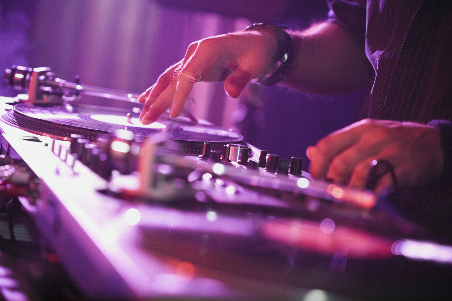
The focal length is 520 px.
camera-to-black wristwatch located at column 281, row 51 distance (m):
0.584
